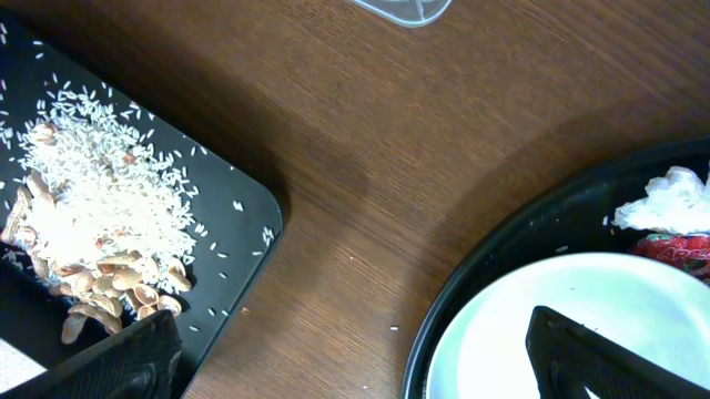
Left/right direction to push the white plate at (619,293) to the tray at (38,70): left.
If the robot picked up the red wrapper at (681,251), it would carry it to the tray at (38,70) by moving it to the left in the frame.
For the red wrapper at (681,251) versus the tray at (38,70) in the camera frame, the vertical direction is down.
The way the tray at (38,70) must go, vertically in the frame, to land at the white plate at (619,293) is down.
